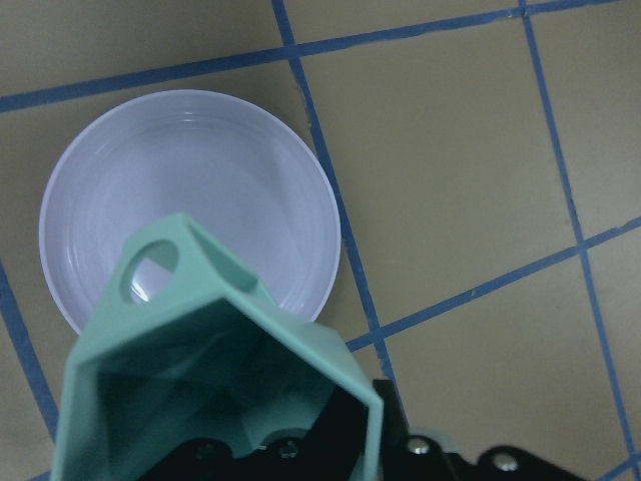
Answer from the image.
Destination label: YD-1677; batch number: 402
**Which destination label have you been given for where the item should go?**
YD-1677

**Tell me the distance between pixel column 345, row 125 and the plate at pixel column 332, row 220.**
3.3 inches

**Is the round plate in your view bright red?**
No, it is white.

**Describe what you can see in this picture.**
A pale green, hollow plastic object with a round hole is near the gripper, partly covering a round white plate on a tan surface crossed by blue lines.

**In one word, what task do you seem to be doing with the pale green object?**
Placing

